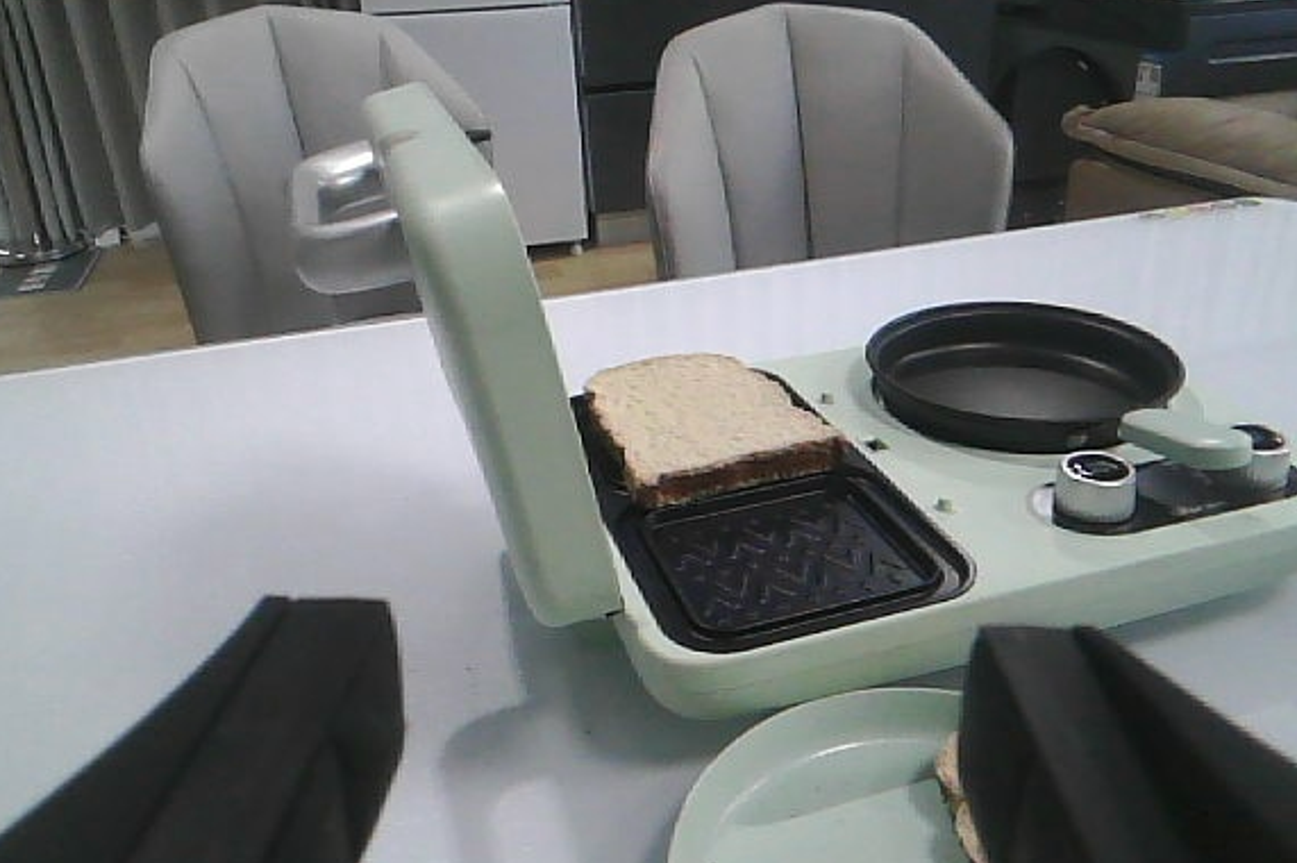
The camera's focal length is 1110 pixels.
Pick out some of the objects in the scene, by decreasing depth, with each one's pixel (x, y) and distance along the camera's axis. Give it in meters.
gray chair: [239, 98]; 1.593 m
gray chair: [780, 132]; 1.454 m
black frying pan: [986, 375]; 0.644 m
toasted bread slice: [689, 428]; 0.551 m

